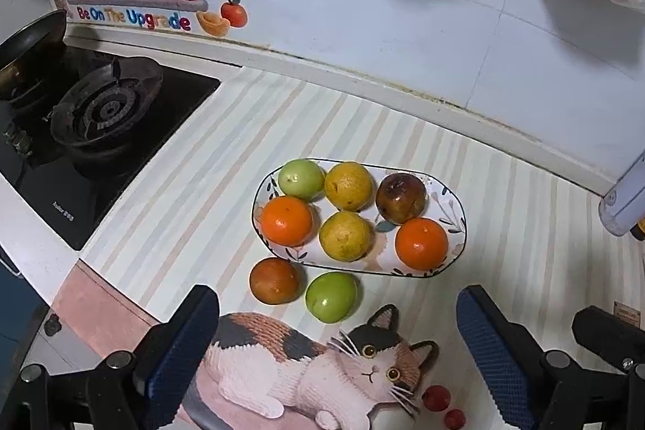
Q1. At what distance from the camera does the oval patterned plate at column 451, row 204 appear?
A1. about 45.8 cm

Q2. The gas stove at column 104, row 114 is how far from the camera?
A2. about 53.8 cm

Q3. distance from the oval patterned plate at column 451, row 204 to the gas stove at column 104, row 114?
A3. about 62.9 cm

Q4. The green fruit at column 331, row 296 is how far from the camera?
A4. about 35.7 cm

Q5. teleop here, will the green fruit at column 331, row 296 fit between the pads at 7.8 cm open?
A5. yes

